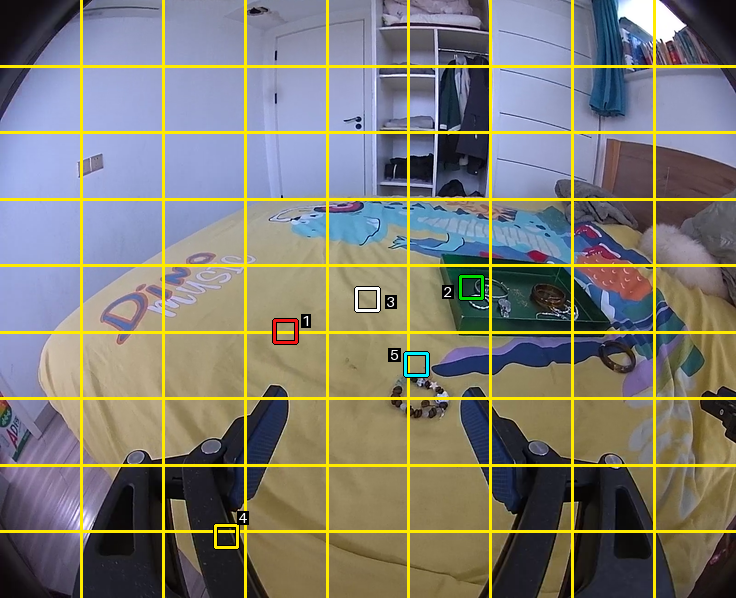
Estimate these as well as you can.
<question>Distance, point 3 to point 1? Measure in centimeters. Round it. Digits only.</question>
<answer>15</answer>
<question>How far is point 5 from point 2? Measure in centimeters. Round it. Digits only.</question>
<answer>23</answer>
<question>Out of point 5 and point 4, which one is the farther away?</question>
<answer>point 5</answer>
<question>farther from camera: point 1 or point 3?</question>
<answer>point 3</answer>
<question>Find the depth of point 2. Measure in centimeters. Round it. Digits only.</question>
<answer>51</answer>
